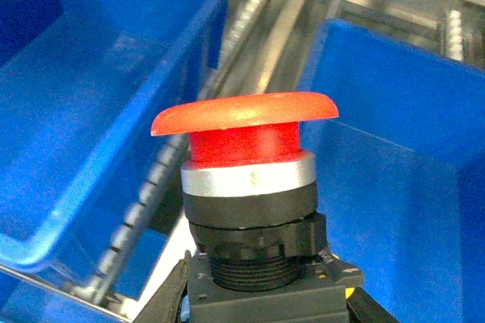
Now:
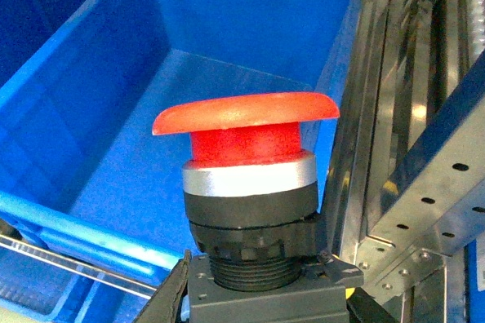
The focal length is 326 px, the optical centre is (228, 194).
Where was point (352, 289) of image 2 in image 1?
on the gripper
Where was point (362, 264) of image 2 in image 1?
hidden
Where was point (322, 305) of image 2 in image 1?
on the gripper
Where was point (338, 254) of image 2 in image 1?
hidden
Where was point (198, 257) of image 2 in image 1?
on the gripper
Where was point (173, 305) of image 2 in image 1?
on the gripper
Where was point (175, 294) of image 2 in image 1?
on the gripper
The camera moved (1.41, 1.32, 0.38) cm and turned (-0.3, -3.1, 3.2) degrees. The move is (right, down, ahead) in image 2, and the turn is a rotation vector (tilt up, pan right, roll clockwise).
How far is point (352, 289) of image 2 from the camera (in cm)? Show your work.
In image 1: it moves with the camera, so can't triangulate
Estimated depth ≈ 7.5 cm
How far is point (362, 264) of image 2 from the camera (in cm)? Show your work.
In image 1: hidden, so can't triangulate
Estimated depth ≈ 44.1 cm
